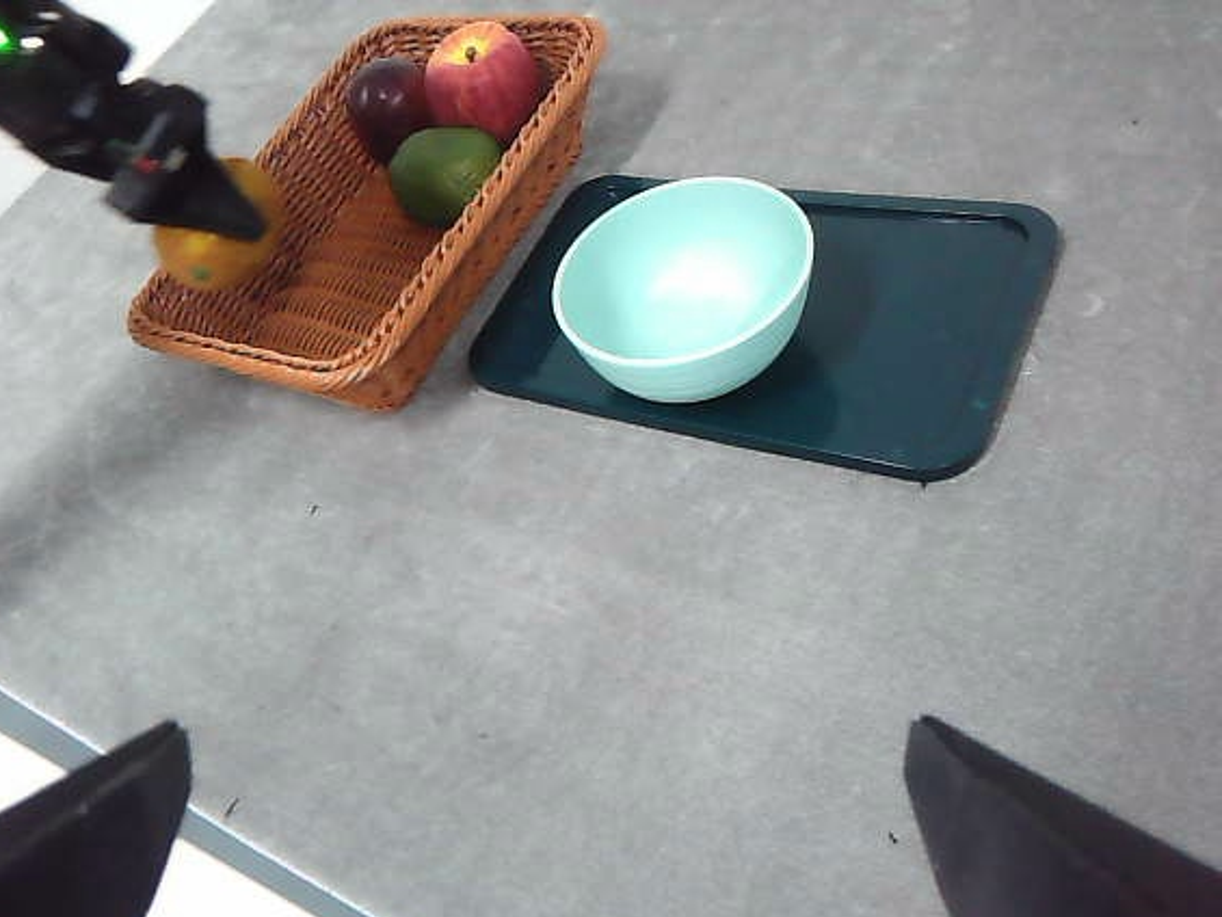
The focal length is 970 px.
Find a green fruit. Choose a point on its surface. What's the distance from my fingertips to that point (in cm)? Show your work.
Where the fingertips would meet: pixel (554, 750), depth ~ 12.3 cm
Green fruit: pixel (442, 167), depth ~ 55.5 cm
Ahead = object depth - fingertip depth = 55.5 - 12.3 = 43.2 cm
Right of the fingertips ~ -6.0 cm
Down from the fingertips ~ -22.8 cm
Straight-line distance = sqrt(ahead**2 + right**2 + down**2) = sqrt(43.2**2 + (-6.0)**2 + (-22.8)**2) = 49.2 cm
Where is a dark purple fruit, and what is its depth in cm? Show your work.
Pixel: (388, 96)
Opposite edges: (356, 124), (423, 90)
Apparent size = sqrt((423 - 356)**2 + (124 - 90)**2) = 75 px
Real size ~ 4.9 cm
Depth = focal length * real size / apparent size = 970 * 4.9 / 75 = 63.4 cm
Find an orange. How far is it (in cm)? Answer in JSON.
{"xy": [208, 254], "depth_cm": 54.0}
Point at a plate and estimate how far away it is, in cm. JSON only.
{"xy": [918, 349], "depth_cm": 45.0}
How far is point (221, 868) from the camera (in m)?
0.418
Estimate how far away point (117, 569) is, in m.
0.536
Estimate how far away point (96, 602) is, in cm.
52.7
